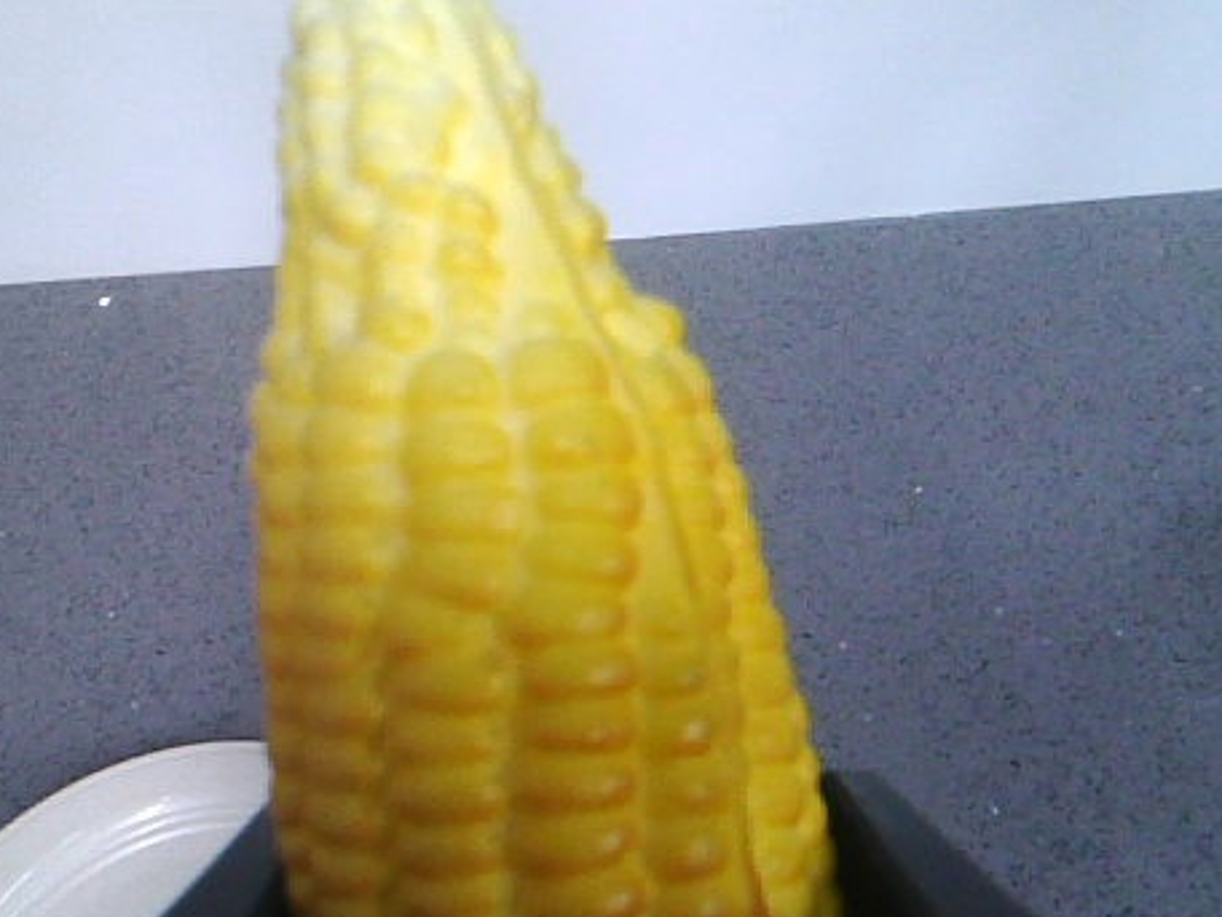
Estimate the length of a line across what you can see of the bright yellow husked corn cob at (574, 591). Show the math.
Real size ≈ 3.9 cm
Endpoints: (261, 626), (761, 571)
Apparent size = √((761 − 261)² + (626 − 571)²) = 503 px
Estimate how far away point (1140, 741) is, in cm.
50.1
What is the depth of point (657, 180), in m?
0.66
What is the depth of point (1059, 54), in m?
0.63
